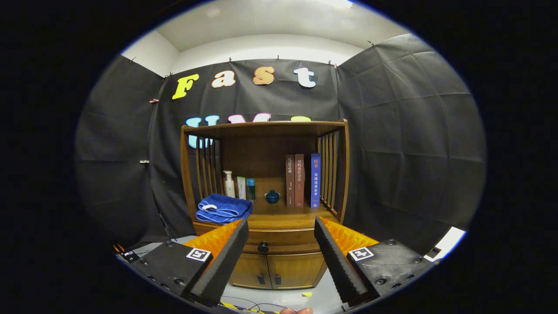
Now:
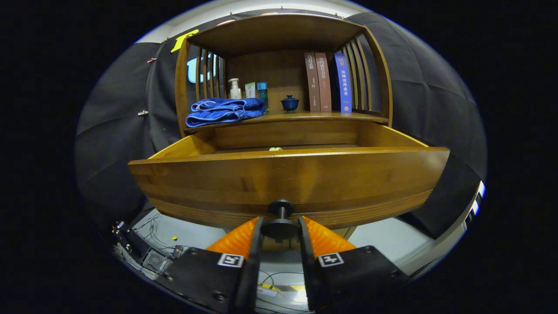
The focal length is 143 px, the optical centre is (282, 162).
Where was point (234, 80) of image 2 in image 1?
[228, 173]
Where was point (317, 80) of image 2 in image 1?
[293, 183]
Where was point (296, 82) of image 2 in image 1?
[279, 173]
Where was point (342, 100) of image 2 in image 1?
[312, 199]
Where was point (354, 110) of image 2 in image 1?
[322, 202]
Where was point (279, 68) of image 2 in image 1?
[265, 159]
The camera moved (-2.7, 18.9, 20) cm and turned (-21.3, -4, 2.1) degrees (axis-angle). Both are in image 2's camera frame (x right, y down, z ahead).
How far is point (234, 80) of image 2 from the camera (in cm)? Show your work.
Same point in image 1: (228, 173)
Lens distortion: too large to triangulate
Depth by eye ≈ 44.5 cm
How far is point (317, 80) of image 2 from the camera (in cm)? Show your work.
Same point in image 1: (293, 183)
Lens distortion: too large to triangulate
Depth by eye ≈ 39.2 cm
